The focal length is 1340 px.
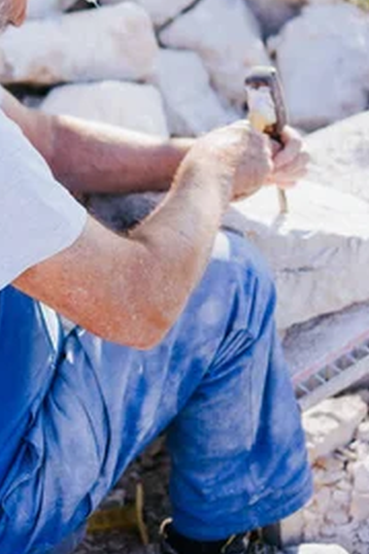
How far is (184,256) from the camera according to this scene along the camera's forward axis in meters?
2.49

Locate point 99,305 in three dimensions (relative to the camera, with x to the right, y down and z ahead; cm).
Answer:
(-15, 5, 231)

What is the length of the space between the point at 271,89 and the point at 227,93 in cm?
175

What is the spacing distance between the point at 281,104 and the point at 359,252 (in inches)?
16.8

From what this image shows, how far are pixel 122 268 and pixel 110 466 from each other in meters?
0.53

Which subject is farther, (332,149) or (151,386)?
(332,149)

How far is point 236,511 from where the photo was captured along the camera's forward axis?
2983mm

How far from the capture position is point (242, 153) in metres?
3.02

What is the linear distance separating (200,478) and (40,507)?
49cm

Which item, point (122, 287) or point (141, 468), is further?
point (141, 468)

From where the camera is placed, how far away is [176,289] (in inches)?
96.2

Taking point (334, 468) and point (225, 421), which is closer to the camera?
point (225, 421)

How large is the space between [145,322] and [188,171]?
0.51 meters

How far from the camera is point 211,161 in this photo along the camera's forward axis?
113 inches

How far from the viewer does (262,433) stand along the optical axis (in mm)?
2931

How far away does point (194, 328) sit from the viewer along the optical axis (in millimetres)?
2703

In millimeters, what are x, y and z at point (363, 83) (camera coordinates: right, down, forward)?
(655, -709, 4921)

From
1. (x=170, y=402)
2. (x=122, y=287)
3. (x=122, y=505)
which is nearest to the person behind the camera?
(x=122, y=287)

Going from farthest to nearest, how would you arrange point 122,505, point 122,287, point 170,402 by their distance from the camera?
point 122,505, point 170,402, point 122,287

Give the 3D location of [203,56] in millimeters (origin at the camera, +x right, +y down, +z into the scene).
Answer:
(69, -802, 4852)

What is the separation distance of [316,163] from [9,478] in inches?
69.8

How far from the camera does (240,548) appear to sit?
3073mm

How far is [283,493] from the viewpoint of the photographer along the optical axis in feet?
9.83
